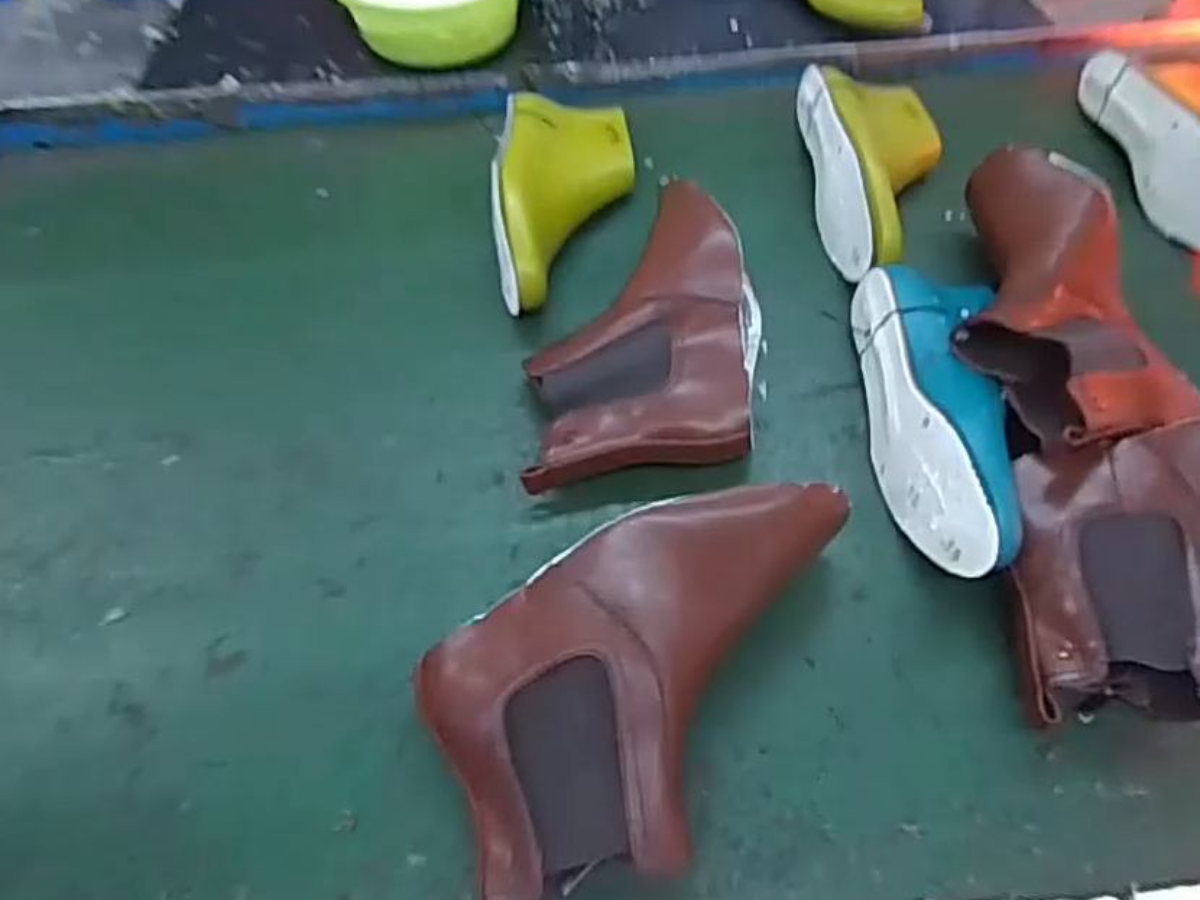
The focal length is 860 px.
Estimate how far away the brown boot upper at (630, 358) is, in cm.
63.3
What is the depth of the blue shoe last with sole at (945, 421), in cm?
58.4
